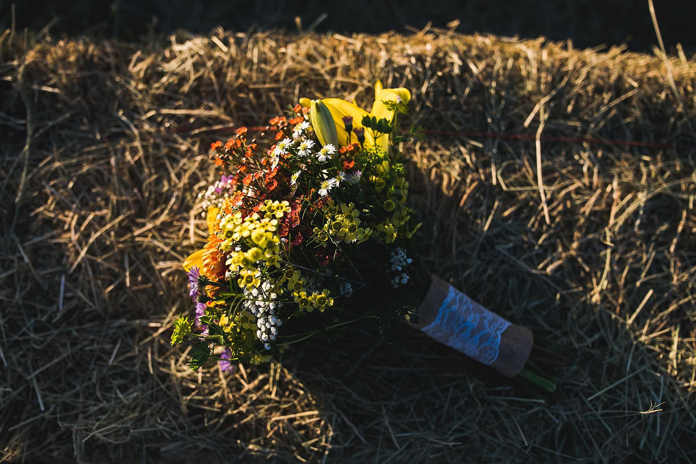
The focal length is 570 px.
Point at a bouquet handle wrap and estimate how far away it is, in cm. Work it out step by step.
Position in the image: (473, 329)
Edges: (423, 299), (526, 360)
Apparent size = √((526 - 423)² + (360 - 299)²) = 120 px
Physical size ≈ 13.7 cm
Distance from the camera = focal length · physical size / apparent size = 570 · 13.7 / 120 = 65.1 cm
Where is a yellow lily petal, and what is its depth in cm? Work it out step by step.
Position in the image: (382, 107)
Edges: (377, 145), (392, 88)
Apparent size = √((392 - 377)² + (145 - 88)²) = 59 px
Physical size ≈ 6.0 cm
Distance from the camera = focal length · physical size / apparent size = 570 · 6.0 / 59 = 58.0 cm
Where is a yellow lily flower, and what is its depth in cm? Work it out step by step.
Position in the image: (358, 112)
Edges: (300, 104), (410, 100)
Apparent size = √((410 - 300)² + (104 - 100)²) = 110 px
Physical size ≈ 11.4 cm
Distance from the camera = focal length · physical size / apparent size = 570 · 11.4 / 110 = 59.1 cm
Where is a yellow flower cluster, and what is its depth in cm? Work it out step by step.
Position in the image: (252, 239)
Edges: (236, 282), (269, 200)
Apparent size = √((269 - 236)² + (282 - 200)²) = 88 px
Physical size ≈ 7.6 cm
Distance from the camera = focal length · physical size / apparent size = 570 · 7.6 / 88 = 49.2 cm
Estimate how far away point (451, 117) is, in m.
0.756
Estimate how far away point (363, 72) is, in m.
0.757
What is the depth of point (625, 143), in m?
0.762
